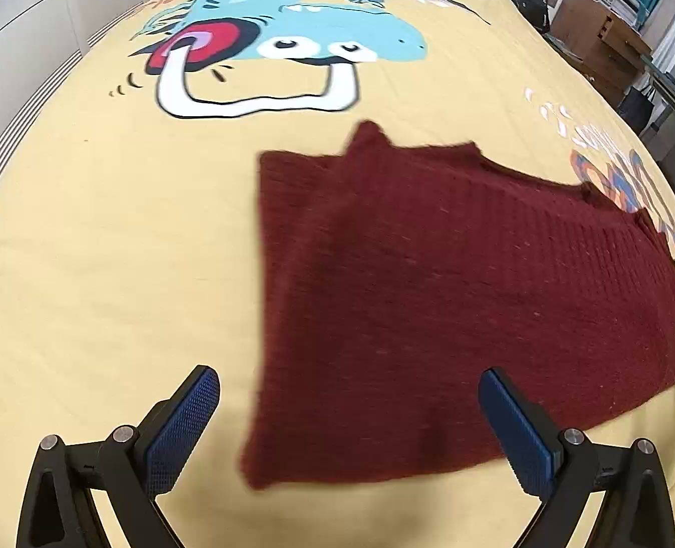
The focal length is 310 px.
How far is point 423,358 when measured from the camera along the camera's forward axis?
176mm

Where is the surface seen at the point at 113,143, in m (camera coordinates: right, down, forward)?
(-0.249, -0.145, 0.251)

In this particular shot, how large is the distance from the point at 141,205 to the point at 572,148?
538mm

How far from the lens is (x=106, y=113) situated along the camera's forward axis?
275 mm

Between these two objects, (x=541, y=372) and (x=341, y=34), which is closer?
(x=541, y=372)

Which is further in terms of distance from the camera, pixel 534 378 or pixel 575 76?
pixel 575 76

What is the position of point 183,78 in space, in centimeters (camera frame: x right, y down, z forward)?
(-20.1, -25.3, 30.3)

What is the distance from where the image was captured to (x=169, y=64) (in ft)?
1.06

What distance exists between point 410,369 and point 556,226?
0.20 meters

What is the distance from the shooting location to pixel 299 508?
0.472 feet

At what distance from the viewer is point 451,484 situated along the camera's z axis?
0.16 metres

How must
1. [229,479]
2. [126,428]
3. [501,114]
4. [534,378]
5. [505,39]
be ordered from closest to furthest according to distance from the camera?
1. [126,428]
2. [229,479]
3. [534,378]
4. [501,114]
5. [505,39]

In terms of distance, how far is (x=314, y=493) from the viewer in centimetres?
15.0

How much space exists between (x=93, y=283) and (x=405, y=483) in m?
0.27

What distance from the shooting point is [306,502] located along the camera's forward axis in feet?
0.48

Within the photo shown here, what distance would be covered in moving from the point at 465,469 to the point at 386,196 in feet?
0.65

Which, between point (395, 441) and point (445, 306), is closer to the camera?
point (395, 441)

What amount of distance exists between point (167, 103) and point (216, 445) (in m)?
0.35

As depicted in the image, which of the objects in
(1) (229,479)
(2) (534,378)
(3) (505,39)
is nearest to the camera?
(1) (229,479)

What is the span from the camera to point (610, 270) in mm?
222

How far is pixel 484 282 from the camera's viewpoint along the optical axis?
0.20 meters

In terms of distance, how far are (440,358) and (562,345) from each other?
0.363ft

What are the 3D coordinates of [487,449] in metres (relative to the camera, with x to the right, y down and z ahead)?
(0.096, 0.112, 0.157)
